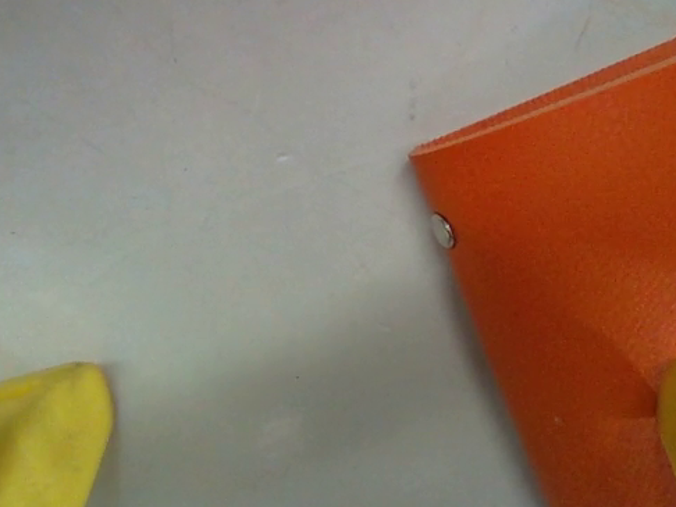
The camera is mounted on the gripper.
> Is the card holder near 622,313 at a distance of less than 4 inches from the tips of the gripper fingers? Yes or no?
yes
